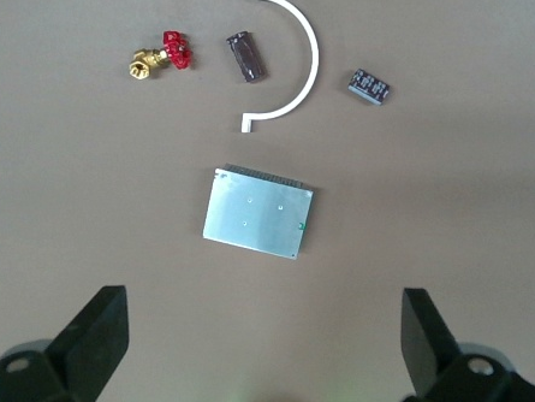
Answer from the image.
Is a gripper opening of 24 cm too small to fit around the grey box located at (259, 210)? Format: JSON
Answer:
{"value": false}
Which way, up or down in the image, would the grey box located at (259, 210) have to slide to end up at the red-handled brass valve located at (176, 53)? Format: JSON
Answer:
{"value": "up"}
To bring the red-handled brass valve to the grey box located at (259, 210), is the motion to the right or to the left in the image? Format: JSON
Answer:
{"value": "right"}
